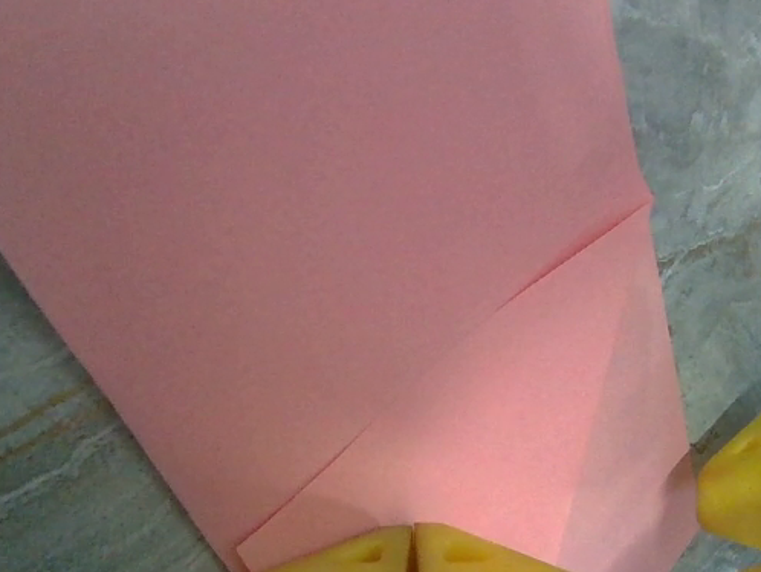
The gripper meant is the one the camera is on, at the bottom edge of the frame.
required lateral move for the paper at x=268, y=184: Left.
